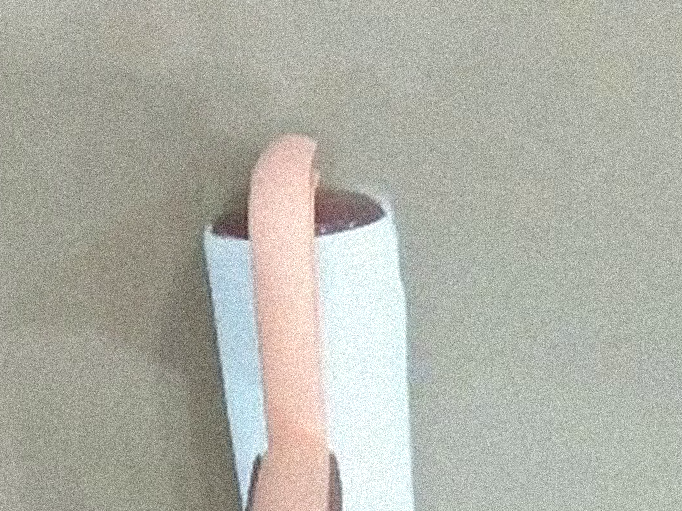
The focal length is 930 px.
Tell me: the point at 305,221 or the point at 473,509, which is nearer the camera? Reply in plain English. Depth-wise, of the point at 305,221 and the point at 473,509, the nearer is the point at 305,221.
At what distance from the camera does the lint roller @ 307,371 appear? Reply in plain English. In this image, the depth of the lint roller @ 307,371 is roughly 17.5 cm.
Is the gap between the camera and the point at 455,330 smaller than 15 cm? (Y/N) N
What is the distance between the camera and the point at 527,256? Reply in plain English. The camera sees the point at 527,256 at a depth of 28.6 cm.
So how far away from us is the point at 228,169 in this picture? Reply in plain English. Judging by eye, the point at 228,169 is 22.8 cm from the camera.
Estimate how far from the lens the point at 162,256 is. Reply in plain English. Judging by eye, the point at 162,256 is 22.2 cm from the camera.
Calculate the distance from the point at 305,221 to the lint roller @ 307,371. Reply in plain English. Measured point to point, the point at 305,221 and the lint roller @ 307,371 are 2.9 cm apart.
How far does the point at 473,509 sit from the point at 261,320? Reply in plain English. A string stretched from the point at 261,320 to the point at 473,509 would measure 14.8 cm.
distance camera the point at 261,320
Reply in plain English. Measured from the camera, the point at 261,320 is 17.6 cm away.
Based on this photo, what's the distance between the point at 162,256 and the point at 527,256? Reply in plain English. The segment joining the point at 162,256 and the point at 527,256 has a length of 12.0 cm.
